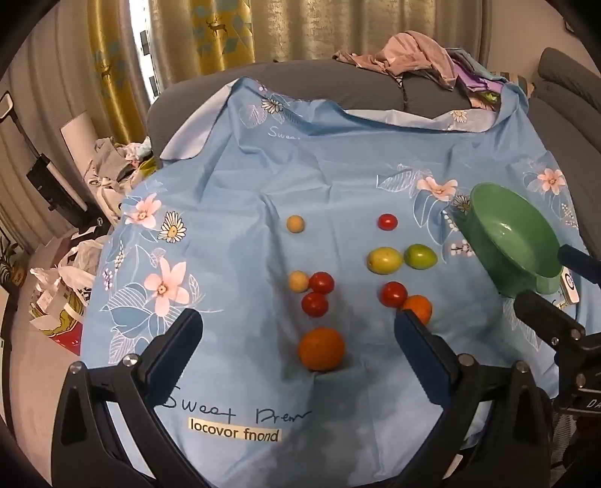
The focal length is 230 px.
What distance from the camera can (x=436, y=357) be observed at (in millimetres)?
66

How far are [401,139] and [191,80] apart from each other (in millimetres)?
645

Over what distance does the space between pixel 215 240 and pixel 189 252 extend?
44mm

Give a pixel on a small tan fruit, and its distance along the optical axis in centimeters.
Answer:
(298, 282), 26.3 centimeters

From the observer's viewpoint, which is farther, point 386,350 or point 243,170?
point 243,170

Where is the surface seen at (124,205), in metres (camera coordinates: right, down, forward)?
(-0.388, -0.087, 0.392)

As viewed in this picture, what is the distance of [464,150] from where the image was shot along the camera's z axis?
46.5 centimetres

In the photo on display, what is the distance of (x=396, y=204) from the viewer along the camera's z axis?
0.363 m

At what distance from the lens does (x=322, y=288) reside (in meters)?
0.262

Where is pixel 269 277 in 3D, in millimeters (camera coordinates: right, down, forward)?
(-36, 36, 257)

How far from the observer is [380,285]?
274 millimetres

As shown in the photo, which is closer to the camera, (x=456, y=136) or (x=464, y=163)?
(x=464, y=163)

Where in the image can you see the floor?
[45, 374]

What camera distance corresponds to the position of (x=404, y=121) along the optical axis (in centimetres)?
54.0

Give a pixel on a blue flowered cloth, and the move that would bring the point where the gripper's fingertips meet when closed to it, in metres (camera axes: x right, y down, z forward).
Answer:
(244, 180), offset (-0.109, -0.160, 0.294)

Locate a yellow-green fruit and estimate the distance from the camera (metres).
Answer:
(384, 259), 0.268 metres

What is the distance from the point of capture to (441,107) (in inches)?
20.57

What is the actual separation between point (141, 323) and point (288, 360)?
207 mm

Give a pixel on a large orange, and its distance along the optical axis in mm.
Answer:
(321,349), 195 mm

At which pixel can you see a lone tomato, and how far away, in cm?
(387,222), 32.3 cm

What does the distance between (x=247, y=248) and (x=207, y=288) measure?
77mm

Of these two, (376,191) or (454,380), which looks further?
(376,191)

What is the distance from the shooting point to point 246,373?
8.22 inches
